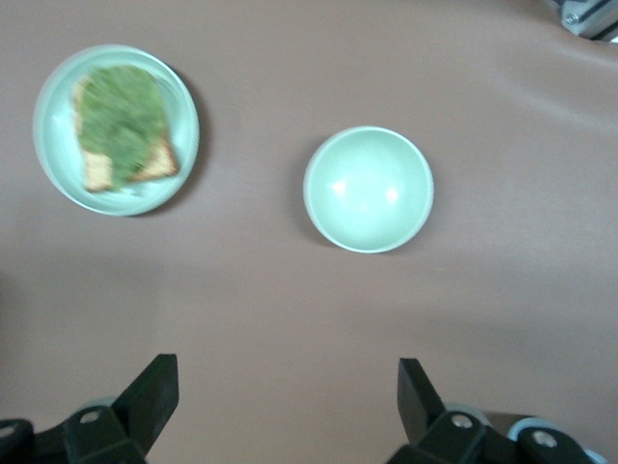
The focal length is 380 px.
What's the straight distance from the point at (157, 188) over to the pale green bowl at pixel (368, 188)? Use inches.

10.2 inches

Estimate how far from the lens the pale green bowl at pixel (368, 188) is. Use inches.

17.3 inches

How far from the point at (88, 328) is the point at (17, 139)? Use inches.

10.2 inches

